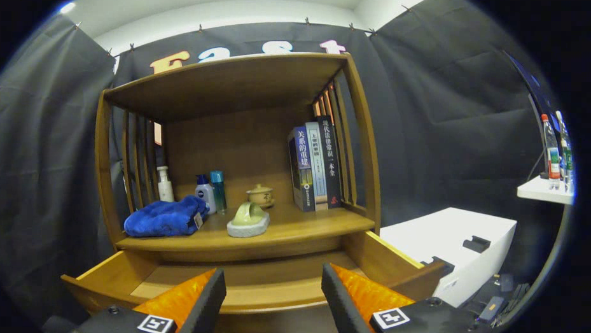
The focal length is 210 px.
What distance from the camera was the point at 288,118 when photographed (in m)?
0.740

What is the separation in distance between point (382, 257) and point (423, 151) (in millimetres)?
1083

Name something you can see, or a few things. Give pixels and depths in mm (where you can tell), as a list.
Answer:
- bench (298, 223): 426 mm
- wooden cabinet (240, 160): 708 mm
- white box (457, 246)
- crumpled blue towel (165, 217): 363 mm
- small lidded clay pot (260, 194): 614 mm

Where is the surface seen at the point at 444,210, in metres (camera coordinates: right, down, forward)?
(0.696, 0.202, 0.758)

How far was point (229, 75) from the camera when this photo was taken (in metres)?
0.426

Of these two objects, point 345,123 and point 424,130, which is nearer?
point 345,123

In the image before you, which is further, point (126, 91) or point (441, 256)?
point (441, 256)

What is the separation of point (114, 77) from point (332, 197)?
1.442 meters

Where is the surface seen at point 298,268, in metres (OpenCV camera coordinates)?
(0.011, 0.266, 0.425)

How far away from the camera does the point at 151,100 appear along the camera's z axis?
17.34 inches

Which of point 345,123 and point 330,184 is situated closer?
point 345,123

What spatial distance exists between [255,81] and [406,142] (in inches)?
40.09

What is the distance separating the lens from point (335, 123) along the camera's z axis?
53.5 cm

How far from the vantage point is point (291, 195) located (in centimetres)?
72.6

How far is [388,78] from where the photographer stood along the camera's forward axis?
1187 millimetres

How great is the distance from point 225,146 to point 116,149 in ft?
2.742

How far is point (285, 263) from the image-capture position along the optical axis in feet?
1.495

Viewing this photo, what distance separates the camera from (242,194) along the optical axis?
0.703 metres
